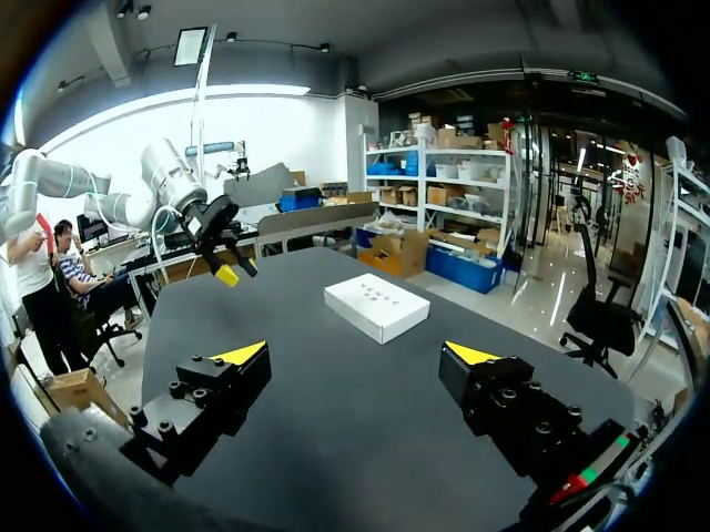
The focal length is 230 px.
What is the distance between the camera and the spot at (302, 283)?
0.66 meters
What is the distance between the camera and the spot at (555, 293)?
1.93 meters
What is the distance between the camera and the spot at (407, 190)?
3.06 meters
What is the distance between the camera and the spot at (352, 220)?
2.49 meters
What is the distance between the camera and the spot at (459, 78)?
2.24 meters
